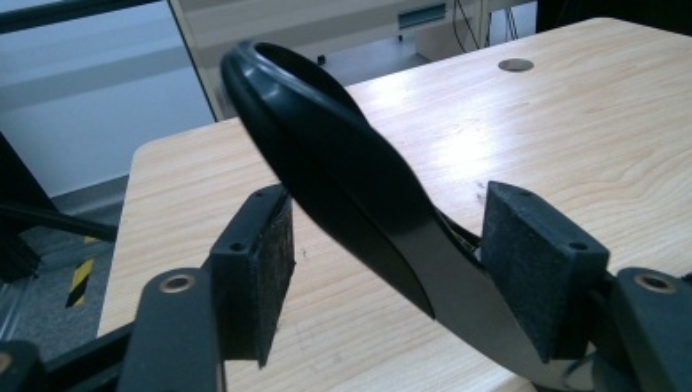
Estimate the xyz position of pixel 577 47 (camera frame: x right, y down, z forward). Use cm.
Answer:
(35.6, -23.0, 58.2)

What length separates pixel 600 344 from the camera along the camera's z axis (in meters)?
0.07

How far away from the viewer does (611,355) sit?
0.208 ft

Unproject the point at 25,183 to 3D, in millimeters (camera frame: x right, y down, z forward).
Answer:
(-965, -38, 1157)

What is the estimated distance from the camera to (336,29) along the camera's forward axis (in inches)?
60.46

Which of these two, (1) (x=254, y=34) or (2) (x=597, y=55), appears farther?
(1) (x=254, y=34)

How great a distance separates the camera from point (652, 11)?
116.7cm

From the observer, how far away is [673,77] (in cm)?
47.3

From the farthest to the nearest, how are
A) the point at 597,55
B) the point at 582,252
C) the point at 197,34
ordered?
1. the point at 197,34
2. the point at 597,55
3. the point at 582,252

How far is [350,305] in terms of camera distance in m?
0.29

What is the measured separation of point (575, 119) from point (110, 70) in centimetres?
134.8

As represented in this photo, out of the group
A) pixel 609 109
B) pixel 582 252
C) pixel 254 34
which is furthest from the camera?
pixel 254 34

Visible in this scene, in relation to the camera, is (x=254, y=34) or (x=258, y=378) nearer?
(x=258, y=378)

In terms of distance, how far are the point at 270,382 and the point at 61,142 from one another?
143.4 centimetres

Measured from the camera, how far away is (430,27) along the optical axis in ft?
5.41

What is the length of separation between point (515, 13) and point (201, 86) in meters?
1.40

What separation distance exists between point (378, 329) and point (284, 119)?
0.757ft

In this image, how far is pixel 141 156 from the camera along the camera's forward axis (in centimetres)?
50.2

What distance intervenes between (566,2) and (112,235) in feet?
5.73

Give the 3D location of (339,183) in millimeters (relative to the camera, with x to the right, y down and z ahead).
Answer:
(-1, -2, 73)

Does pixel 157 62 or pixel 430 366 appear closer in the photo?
pixel 430 366

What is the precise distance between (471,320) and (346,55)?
237.7cm

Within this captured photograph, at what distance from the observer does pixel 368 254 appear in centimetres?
8.7
